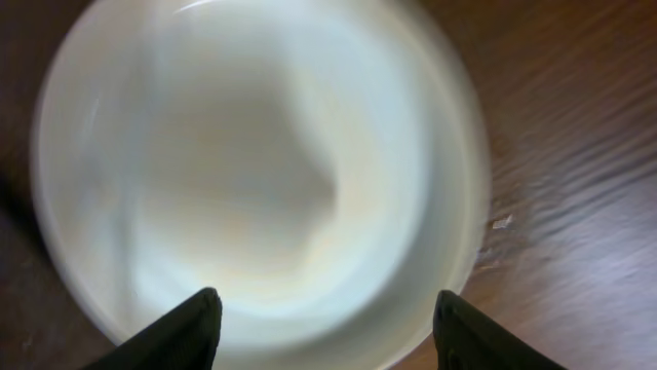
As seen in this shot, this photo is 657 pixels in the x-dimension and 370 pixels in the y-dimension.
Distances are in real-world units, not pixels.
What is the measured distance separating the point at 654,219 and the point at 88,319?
29.7 centimetres

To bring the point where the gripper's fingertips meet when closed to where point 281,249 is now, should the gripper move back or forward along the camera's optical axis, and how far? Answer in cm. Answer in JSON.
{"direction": "forward", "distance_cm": 7.0}

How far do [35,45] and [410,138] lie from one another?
194 millimetres

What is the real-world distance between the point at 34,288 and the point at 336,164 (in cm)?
20.5

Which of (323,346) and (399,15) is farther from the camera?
(323,346)

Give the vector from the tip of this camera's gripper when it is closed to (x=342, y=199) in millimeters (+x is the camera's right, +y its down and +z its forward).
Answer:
(8, -27, 60)

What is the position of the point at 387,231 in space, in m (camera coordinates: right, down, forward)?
(0.028, 0.022, 0.152)

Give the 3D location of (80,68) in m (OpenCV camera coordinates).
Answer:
(-0.121, -0.057, 0.162)

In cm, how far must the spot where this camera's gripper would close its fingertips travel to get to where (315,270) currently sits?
7.0

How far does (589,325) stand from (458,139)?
10.7 centimetres

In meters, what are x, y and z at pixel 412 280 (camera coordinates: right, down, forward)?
(0.041, 0.045, 0.157)

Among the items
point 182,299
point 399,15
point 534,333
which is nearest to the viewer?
point 399,15

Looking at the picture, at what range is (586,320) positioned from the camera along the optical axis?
0.152m

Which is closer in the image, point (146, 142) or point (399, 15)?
point (399, 15)

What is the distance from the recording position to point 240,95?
0.491 feet

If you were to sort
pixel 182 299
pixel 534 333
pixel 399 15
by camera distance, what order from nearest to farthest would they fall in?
1. pixel 399 15
2. pixel 534 333
3. pixel 182 299

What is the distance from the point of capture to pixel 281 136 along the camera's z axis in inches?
5.99

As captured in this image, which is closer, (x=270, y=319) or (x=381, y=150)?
(x=381, y=150)

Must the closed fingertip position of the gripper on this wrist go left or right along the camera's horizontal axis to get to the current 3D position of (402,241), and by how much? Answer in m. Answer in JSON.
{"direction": "right", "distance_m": 0.035}

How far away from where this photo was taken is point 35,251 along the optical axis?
197mm

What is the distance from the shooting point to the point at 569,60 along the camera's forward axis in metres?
0.132

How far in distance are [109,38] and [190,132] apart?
0.058 m

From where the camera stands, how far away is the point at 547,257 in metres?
0.149

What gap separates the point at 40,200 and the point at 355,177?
7.05 inches

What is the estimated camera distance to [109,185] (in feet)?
0.548

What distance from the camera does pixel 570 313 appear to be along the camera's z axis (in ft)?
0.500

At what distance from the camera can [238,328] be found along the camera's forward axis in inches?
6.85
